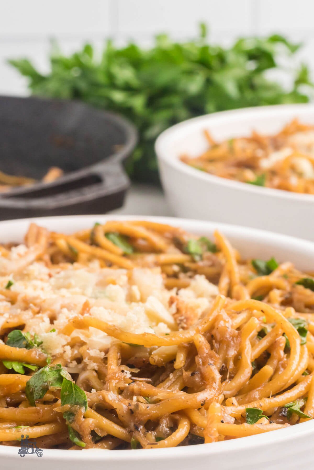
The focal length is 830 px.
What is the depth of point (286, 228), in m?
0.36
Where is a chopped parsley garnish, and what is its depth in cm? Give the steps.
Location: (66, 394)
Endpoints: (40, 369), (85, 444)
Size in pixels = sqrt((85 - 40)^2 + (444 - 369)^2) = 87 px
True size: about 2.9 cm
Distance = focal length * true size / size in pixels = 830 * 2.9 / 87 = 27.7 cm
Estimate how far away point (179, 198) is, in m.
0.38
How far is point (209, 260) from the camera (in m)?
0.34
